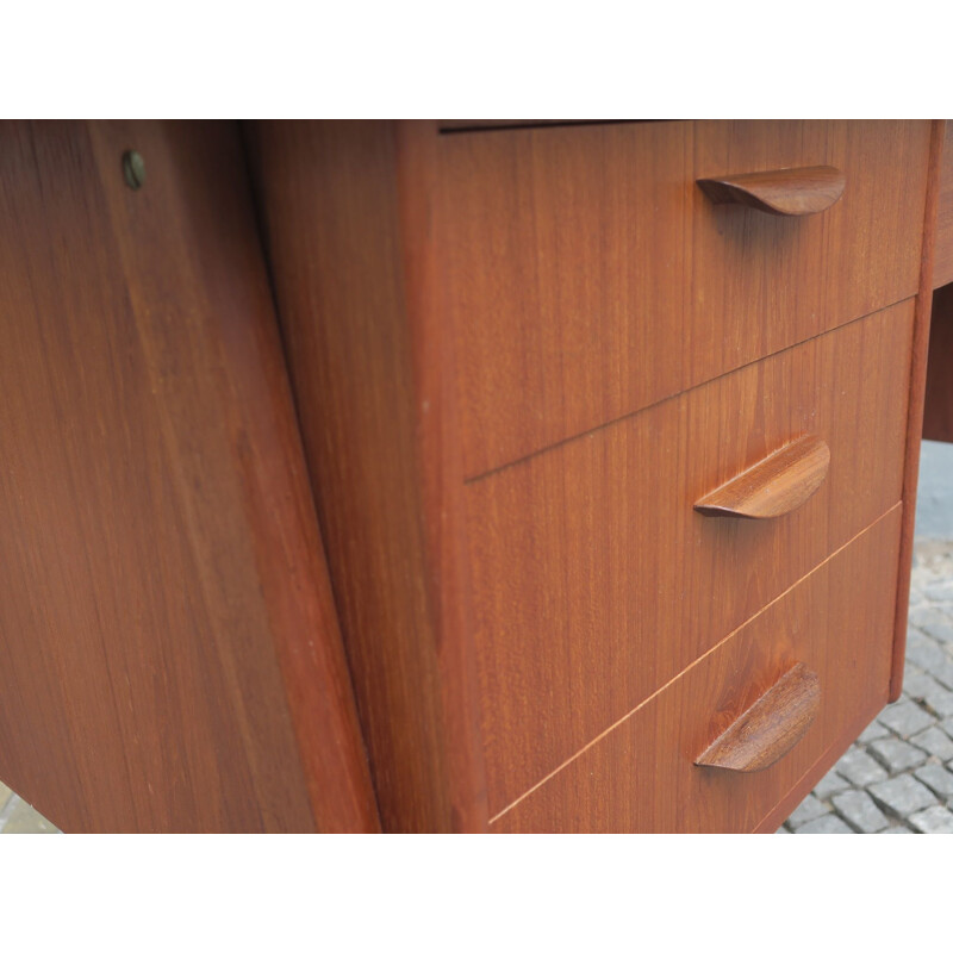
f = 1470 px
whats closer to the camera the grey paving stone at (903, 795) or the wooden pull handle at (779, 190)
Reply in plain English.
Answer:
The wooden pull handle.
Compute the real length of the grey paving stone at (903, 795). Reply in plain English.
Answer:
Approximately 0.08 m.
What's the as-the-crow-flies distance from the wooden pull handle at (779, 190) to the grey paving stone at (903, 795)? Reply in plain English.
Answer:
It's about 1.01 m.
